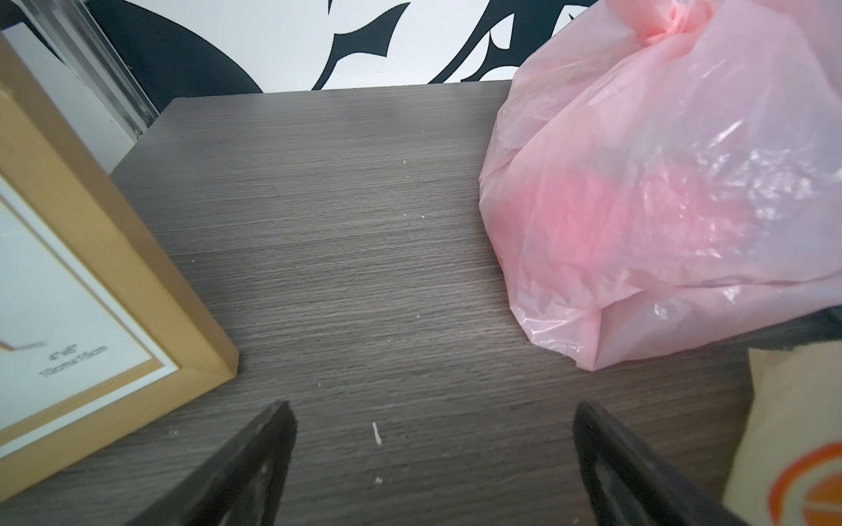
[request] Work out how much the end effector should move sideways and vertically to point at the pink plastic bag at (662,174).
[reply] 3.4 in right and 2.5 in up
[request] What is the forward (approach-axis) distance from the jaw tips to the pink plastic bag?
[reply] 1.8 in
